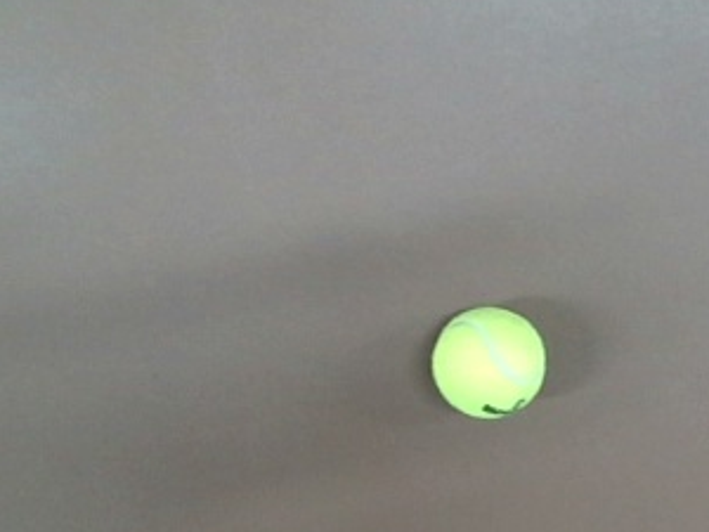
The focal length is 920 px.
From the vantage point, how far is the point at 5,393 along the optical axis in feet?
2.098

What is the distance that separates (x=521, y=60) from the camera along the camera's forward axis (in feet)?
1.776

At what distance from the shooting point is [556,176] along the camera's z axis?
551 mm

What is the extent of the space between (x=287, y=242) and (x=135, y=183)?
97mm

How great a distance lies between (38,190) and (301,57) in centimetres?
18.4

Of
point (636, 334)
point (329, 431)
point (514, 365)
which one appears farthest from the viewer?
point (329, 431)

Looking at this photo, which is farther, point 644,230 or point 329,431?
point 329,431

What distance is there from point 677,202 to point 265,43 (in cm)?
26.0

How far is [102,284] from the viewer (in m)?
0.612

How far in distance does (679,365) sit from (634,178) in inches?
4.84

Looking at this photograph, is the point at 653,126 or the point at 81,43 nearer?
the point at 653,126

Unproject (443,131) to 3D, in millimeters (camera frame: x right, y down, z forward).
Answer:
(54, -79, 557)

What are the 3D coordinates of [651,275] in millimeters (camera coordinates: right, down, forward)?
(184, 5, 553)

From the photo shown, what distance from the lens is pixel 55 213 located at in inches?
23.90

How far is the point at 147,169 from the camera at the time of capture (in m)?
0.592

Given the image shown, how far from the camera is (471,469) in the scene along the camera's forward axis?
1.966 ft

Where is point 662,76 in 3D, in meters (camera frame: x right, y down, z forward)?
(0.179, -0.110, 0.529)

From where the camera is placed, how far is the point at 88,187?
60.1 centimetres

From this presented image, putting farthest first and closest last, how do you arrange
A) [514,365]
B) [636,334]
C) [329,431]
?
[329,431], [636,334], [514,365]

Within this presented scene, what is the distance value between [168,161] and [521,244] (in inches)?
8.63

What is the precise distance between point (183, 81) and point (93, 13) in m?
0.061

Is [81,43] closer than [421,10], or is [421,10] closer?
[421,10]

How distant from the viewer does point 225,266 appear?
0.597 meters
